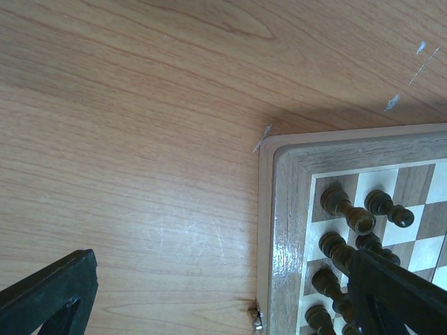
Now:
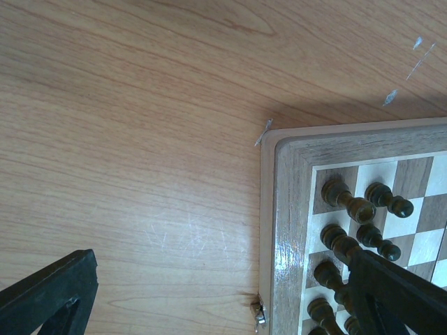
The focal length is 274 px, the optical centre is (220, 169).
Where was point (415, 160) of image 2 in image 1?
[416, 167]
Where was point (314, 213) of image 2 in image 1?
[313, 221]
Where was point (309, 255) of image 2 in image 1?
[307, 262]
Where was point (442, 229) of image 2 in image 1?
[442, 236]
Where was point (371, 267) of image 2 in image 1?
on the gripper
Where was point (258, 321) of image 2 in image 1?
[255, 327]
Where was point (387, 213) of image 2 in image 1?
[387, 221]
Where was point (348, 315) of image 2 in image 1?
[345, 323]
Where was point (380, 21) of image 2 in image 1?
[383, 25]
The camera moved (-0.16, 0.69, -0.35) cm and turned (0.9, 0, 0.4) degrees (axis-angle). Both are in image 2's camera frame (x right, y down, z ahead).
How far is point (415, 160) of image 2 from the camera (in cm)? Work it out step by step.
In image 1: (416, 167)
Lens distortion: small
Without the rotation = (416, 167) rotated by (-0.9, 0, -0.4) degrees = (416, 170)
Disparity in y = 170 − 160 = 10 px
Pixels from centre = 170 − 169 = 1 px
Depth = (focal length × move down − pixels from centre × move ahead) ÷ disparity = (274 × 0.69 − 1 × (-0.35)) ÷ 10 = (189.06 − (-0.35)) ÷ 10 = 189.41 ÷ 10 = 18.9 cm
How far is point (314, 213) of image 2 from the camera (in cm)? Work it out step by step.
In image 1: (313, 221)
Lens distortion: small
Without the rotation = (313, 221) rotated by (-0.9, 0, -0.4) degrees = (314, 225)
Disparity in y = 225 − 213 = 12 px
Pixels from centre = 225 − 169 = 56 px
Depth = (focal length × move down − pixels from centre × move ahead) ÷ disparity = (274 × 0.69 − 56 × (-0.35)) ÷ 12 = (189.06 − (-19.6)) ÷ 12 = 208.66 ÷ 12 = 17.4 cm
